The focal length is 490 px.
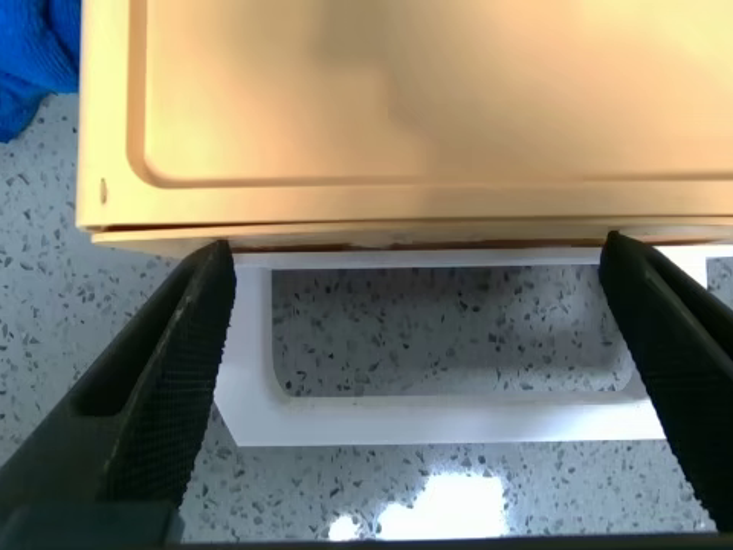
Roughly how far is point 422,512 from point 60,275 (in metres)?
0.164

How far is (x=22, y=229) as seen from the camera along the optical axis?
0.634 ft

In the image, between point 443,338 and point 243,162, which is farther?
point 443,338

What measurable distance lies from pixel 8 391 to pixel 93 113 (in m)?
0.133

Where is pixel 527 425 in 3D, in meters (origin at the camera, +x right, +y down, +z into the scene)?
(0.047, 0.044, 0.143)

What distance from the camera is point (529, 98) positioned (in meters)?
0.115

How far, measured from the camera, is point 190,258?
0.348 feet

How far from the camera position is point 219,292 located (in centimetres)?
11.0

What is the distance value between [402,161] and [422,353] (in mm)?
91

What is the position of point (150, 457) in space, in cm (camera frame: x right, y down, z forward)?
(-3.3, 2.8, 7.5)

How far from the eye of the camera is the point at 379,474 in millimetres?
183

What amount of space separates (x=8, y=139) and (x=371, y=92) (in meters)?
0.158

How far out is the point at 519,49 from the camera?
117 millimetres

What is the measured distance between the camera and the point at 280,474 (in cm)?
18.4

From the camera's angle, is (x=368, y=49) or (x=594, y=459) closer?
(x=368, y=49)

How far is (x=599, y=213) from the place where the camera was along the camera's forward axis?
108 mm

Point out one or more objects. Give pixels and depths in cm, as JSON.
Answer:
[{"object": "yellow case", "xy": [464, 107], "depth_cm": 11.6}, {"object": "white handle", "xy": [434, 420], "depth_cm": 14.4}]

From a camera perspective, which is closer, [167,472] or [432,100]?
[167,472]
